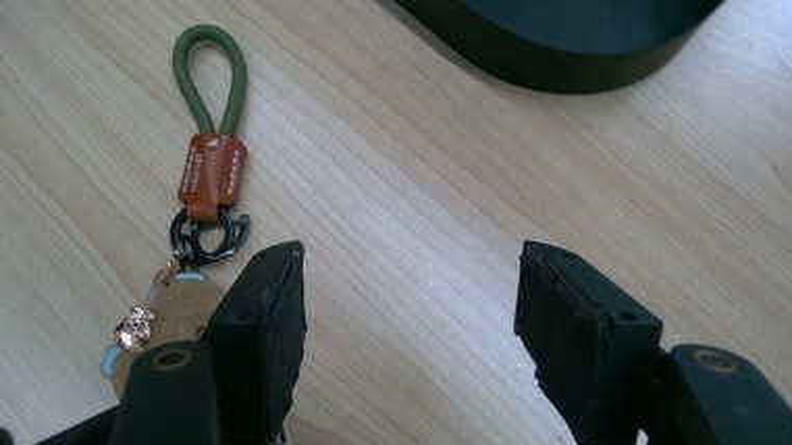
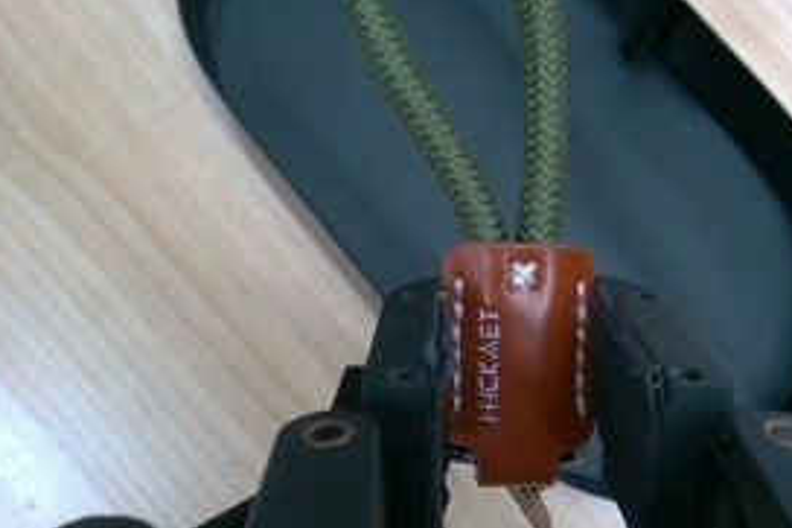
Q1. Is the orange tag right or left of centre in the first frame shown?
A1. left

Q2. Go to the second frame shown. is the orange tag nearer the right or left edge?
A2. right

